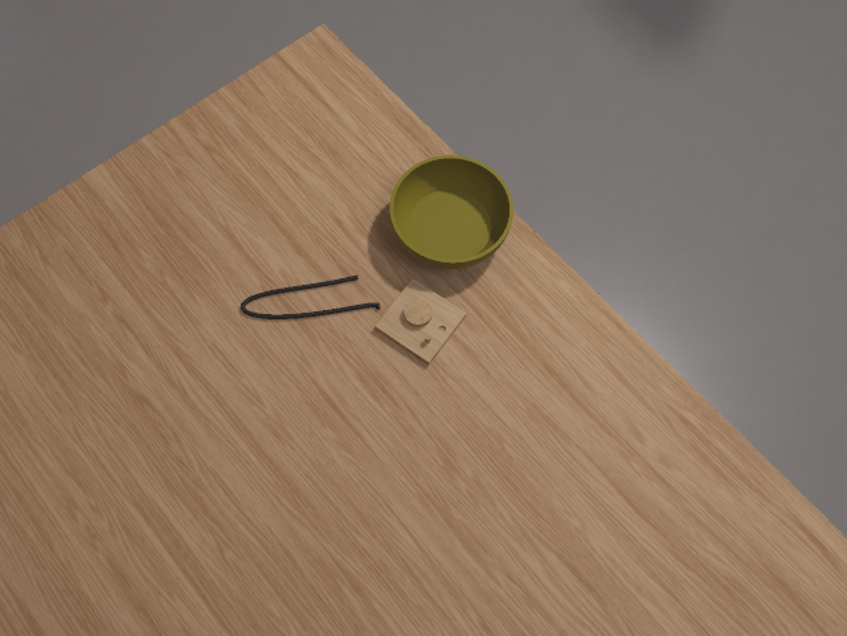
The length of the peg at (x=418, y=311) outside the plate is 0.8 cm.
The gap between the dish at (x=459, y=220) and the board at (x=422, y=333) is 2.2 cm.
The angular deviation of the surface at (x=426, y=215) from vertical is 90°.
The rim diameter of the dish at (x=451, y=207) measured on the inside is 13.3 cm.
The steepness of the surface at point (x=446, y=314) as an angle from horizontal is 0°.
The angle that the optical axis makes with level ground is 66°.
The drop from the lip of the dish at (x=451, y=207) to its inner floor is 4.1 cm.
